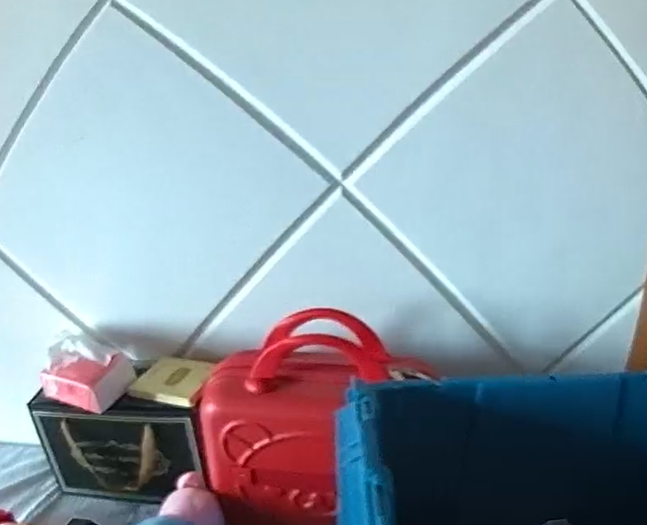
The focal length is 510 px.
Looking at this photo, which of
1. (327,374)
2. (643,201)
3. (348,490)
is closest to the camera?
(348,490)

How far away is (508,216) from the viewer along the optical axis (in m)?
0.665

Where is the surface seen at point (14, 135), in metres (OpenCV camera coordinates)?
(-0.459, -0.218, 0.658)

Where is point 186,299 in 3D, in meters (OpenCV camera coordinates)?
(-0.200, 0.050, 0.728)

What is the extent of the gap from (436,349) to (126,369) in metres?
0.447

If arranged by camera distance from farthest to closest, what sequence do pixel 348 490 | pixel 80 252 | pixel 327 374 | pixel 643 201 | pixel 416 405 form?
1. pixel 80 252
2. pixel 643 201
3. pixel 327 374
4. pixel 416 405
5. pixel 348 490

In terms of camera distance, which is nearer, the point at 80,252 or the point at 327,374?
the point at 327,374

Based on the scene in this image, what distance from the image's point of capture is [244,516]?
59.6cm

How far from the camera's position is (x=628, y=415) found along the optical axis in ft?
1.516

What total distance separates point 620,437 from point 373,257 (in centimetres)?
39.2

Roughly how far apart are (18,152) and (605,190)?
2.795 ft

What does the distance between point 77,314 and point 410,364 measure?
0.520 metres

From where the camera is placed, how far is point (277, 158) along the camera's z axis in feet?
2.173

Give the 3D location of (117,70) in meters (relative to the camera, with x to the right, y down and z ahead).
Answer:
(-0.276, -0.278, 0.631)

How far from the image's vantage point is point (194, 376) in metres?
0.680

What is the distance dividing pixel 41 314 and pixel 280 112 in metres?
0.496

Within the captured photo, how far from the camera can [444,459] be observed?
466mm

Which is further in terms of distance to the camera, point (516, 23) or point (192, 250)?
point (192, 250)

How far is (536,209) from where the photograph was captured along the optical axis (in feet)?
2.164

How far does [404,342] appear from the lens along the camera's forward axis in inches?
28.78

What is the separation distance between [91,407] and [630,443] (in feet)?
2.206

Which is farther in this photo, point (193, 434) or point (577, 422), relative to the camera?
point (193, 434)

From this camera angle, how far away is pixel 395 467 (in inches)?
18.40
